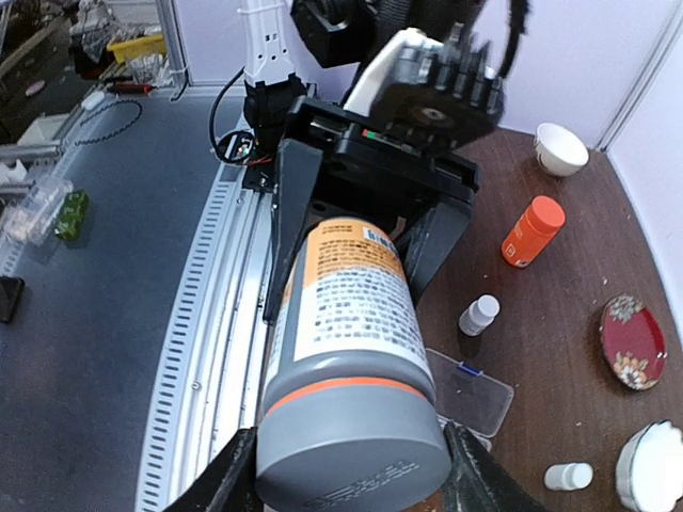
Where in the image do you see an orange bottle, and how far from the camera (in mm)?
(530, 232), 439 mm

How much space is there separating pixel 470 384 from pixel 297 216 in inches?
13.97

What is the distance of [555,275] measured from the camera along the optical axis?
0.500m

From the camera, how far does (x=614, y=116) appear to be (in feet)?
2.213

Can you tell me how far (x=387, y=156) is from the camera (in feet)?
0.521

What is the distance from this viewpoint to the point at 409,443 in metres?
0.069

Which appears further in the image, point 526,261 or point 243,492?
point 526,261

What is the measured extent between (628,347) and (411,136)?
1.795 ft

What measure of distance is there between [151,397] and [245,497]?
0.371 metres

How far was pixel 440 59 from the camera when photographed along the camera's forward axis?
0.279 ft

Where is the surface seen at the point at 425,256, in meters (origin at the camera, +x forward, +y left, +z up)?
(0.156, -0.034, -0.001)

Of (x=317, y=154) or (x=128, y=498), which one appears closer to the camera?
(x=317, y=154)

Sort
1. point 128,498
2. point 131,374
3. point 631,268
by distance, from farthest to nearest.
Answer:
point 631,268, point 131,374, point 128,498

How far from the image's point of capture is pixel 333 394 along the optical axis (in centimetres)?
7.7

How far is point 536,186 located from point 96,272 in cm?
74.9

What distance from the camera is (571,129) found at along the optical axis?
2.424 feet

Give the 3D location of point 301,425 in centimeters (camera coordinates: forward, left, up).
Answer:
(7.2, 1.0, -3.7)

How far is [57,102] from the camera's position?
1856mm
